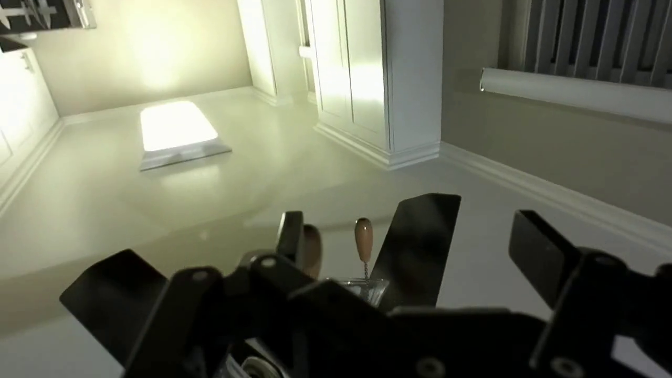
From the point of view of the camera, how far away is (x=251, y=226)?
1553 millimetres

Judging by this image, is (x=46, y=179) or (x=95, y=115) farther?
(x=95, y=115)

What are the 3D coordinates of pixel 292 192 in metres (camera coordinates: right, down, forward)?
(-0.217, 0.014, 1.824)

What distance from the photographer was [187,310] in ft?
0.307

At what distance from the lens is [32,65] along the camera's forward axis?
3.259 m

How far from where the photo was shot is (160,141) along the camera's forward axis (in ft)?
8.375

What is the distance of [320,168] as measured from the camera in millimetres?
2080

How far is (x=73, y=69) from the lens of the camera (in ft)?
11.500

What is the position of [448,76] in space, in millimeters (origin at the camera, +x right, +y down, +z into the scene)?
(542, -560, 1897)

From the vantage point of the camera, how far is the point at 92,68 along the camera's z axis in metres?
3.566

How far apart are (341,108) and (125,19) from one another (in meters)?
2.578

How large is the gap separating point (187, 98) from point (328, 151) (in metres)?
2.393

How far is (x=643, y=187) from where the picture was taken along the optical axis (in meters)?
1.254

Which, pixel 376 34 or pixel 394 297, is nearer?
pixel 394 297

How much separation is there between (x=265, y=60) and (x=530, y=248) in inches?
150.74

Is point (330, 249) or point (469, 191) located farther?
point (469, 191)

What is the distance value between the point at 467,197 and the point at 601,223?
472 mm

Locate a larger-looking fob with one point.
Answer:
(313, 251)

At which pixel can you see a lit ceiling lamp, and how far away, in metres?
(175, 126), 2.872 metres
